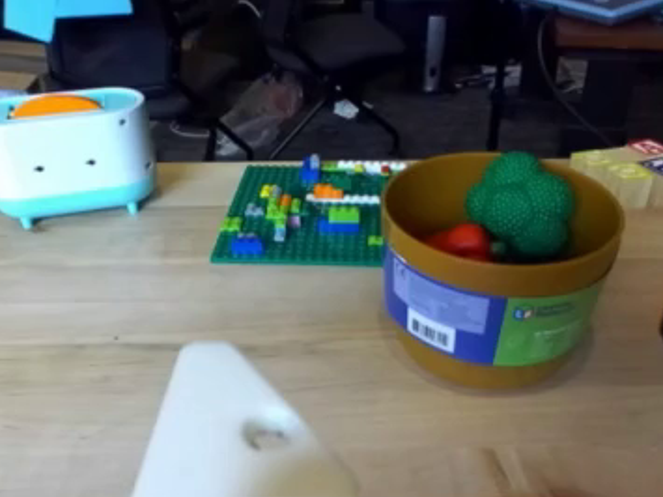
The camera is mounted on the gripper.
Prompt: Depth of the spot at <602, 230> from the viewer?
Response: around 1.3 feet

Prompt: Which sits in front relative to the camera, the spot at <197, 23> or the spot at <79, 167>?
Response: the spot at <79, 167>

Prompt: I want the depth gap: how far behind the spot at <148, 243> is the spot at <256, 96>?
Response: around 7.9 feet

